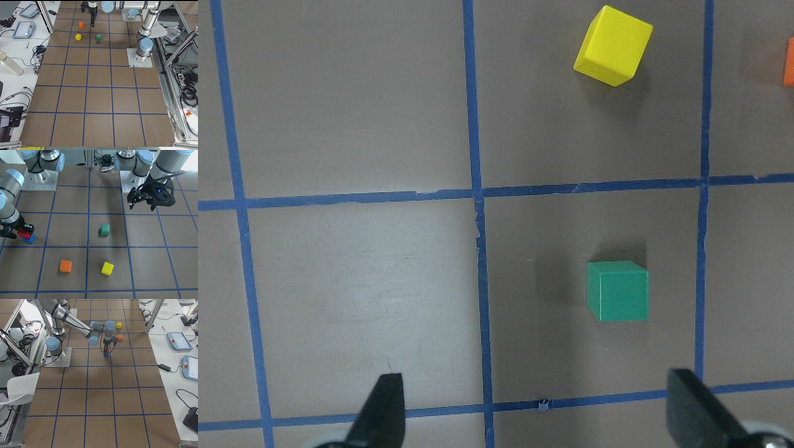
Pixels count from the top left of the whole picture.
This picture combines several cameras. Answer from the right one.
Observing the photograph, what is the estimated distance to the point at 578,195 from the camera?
0.45 m

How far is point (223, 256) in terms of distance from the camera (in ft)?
1.43

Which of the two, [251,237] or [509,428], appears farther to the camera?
[509,428]

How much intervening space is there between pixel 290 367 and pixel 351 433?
1.323 feet

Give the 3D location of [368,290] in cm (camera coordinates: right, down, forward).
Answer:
(-13.6, 6.7, 45.1)

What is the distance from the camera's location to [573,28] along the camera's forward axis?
1.404 ft

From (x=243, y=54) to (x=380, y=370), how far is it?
1.130 ft

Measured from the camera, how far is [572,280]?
463 mm

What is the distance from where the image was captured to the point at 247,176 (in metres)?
0.43

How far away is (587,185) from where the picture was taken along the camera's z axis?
45.1cm

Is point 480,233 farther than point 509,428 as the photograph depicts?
No

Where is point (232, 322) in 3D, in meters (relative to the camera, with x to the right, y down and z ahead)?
(-0.276, 0.100, 0.447)

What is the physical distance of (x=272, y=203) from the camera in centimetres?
43.3

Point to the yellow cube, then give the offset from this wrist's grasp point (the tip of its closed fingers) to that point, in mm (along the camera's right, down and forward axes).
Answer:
[612, 45], offset (90, -219, 226)

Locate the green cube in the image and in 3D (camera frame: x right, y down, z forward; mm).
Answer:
[616,291], at (114, 62, 416)

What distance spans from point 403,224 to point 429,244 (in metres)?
0.03

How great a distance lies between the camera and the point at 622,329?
0.47m

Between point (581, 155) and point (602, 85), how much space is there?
0.07m
